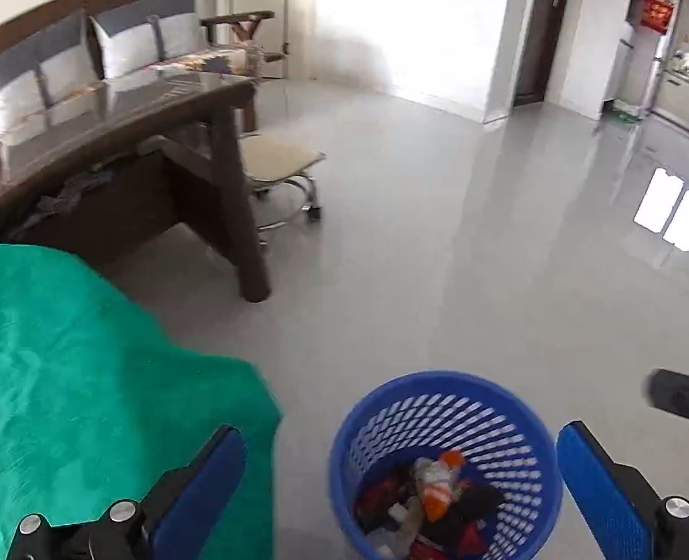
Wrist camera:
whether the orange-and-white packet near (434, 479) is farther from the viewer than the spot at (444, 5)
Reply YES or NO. NO
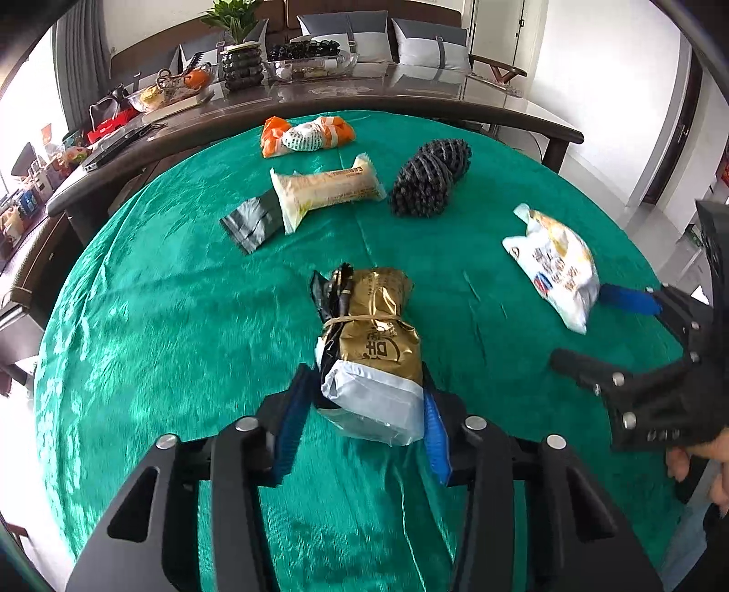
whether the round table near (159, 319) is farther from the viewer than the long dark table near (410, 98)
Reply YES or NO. NO
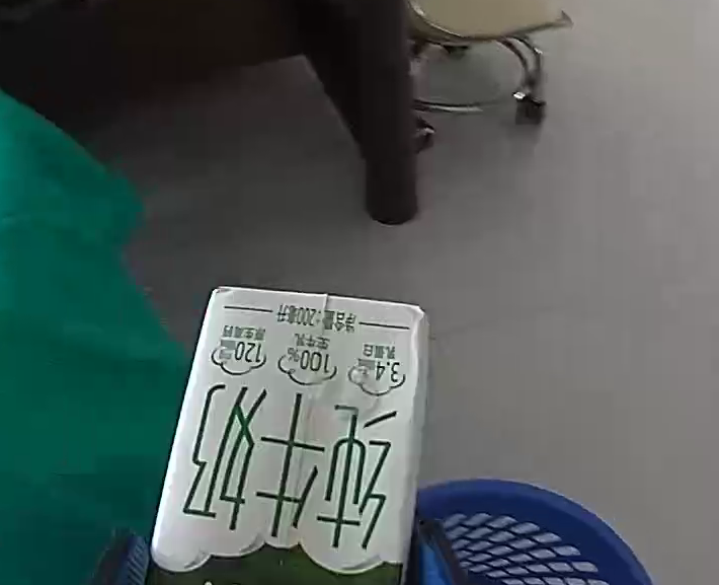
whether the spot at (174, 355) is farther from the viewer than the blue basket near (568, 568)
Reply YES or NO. NO
